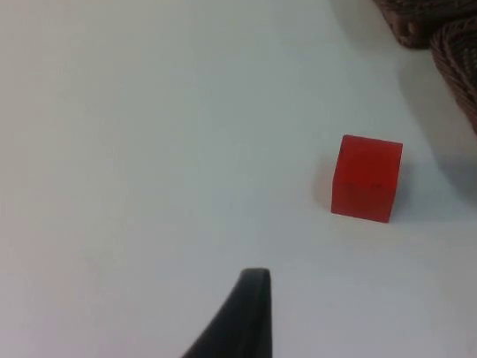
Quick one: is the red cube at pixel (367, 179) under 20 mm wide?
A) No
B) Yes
A
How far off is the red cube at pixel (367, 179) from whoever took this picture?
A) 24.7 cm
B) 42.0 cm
B
